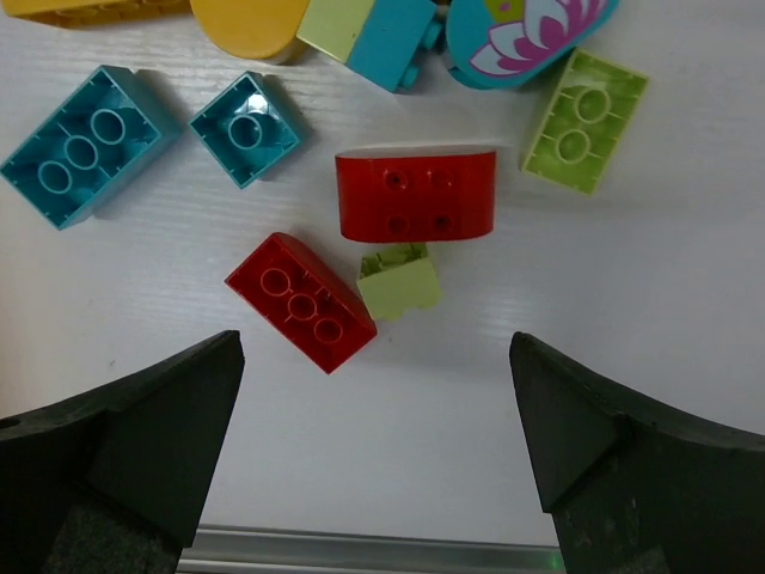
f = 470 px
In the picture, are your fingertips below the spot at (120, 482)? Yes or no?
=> No.
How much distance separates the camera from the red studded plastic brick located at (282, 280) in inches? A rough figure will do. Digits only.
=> 8
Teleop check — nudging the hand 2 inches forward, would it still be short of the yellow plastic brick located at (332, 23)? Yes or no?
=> Yes.
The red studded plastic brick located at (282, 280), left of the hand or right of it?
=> left
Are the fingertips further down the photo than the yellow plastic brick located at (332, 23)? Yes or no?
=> Yes.
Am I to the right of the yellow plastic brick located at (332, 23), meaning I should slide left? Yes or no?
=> Yes.
